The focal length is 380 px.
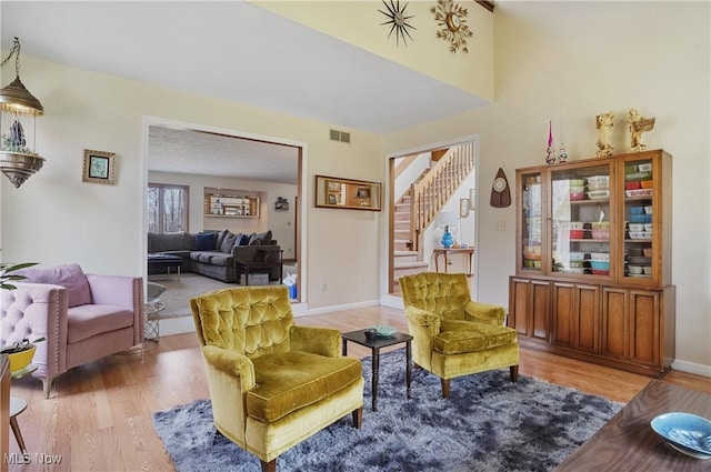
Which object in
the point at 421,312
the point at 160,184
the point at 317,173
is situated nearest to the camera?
the point at 421,312

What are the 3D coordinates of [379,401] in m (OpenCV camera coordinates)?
(0.16, 1.09, 2.50)

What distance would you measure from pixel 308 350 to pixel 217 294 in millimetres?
637

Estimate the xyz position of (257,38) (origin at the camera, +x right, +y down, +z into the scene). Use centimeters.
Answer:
(-76, -153, 295)

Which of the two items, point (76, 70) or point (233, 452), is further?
point (76, 70)

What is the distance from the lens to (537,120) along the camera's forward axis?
4.09 meters

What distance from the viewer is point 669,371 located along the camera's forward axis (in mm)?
3135

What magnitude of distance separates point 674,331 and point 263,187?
32.2 ft

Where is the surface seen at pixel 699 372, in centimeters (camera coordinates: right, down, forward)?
(277, 110, 308)

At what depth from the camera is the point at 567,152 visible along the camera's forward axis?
383 centimetres

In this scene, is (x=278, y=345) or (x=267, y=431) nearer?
(x=267, y=431)

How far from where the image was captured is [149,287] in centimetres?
408

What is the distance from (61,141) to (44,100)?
37 cm

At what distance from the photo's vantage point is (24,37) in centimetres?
299

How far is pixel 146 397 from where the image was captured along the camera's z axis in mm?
2604

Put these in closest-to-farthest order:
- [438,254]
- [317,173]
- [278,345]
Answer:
[278,345], [317,173], [438,254]

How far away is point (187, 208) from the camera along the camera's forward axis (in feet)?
32.6

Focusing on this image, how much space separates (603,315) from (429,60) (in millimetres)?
2791

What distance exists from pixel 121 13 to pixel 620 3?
4.14m

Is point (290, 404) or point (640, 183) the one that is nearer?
point (290, 404)

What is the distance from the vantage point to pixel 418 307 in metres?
3.01

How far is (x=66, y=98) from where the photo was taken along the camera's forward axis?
137 inches

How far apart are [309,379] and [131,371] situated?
2059 millimetres
